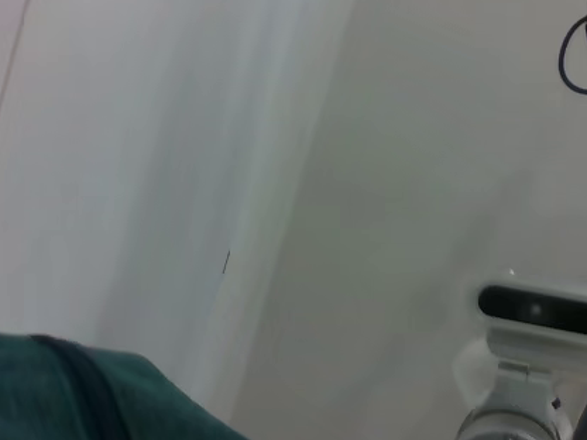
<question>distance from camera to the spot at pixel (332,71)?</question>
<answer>Roughly 180 cm</answer>
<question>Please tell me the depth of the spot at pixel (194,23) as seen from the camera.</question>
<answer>Roughly 104 cm</answer>
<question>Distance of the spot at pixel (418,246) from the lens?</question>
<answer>Roughly 179 cm</answer>
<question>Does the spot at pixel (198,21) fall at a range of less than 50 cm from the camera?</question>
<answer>No</answer>
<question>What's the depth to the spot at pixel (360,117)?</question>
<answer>Roughly 181 cm</answer>
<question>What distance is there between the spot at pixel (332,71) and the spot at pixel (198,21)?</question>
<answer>Roughly 77 cm</answer>
